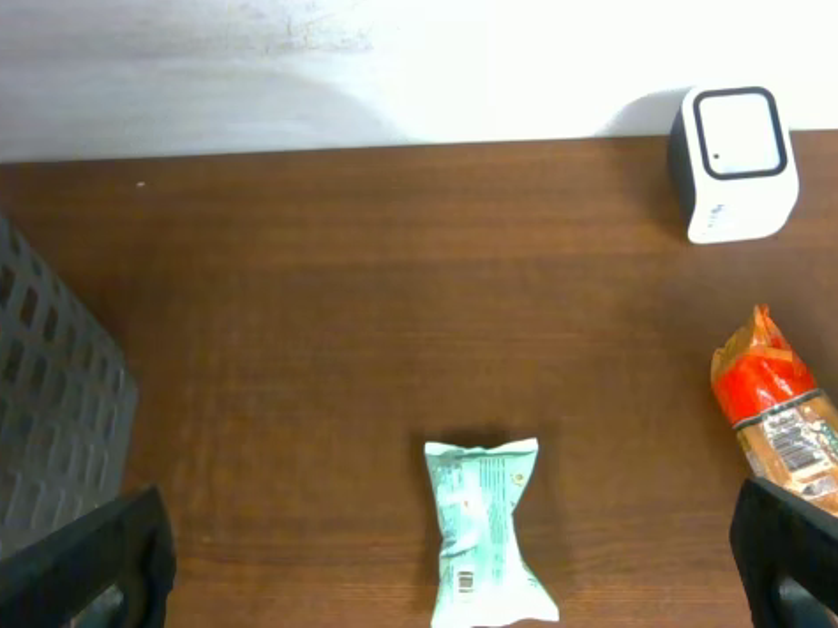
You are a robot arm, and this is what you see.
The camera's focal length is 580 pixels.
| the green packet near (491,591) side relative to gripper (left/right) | right |
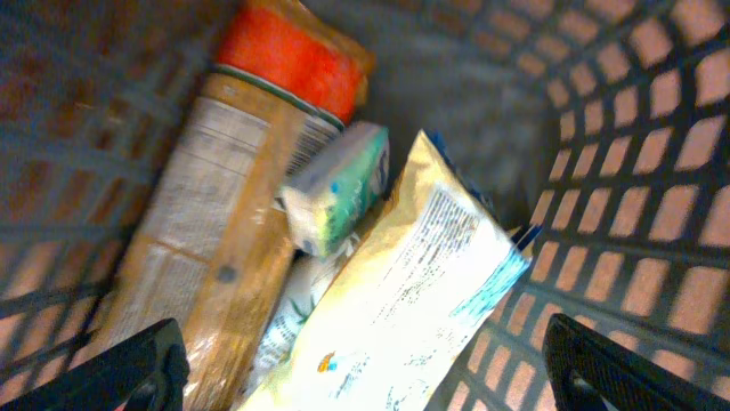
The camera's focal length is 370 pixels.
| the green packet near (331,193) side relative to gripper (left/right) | left |
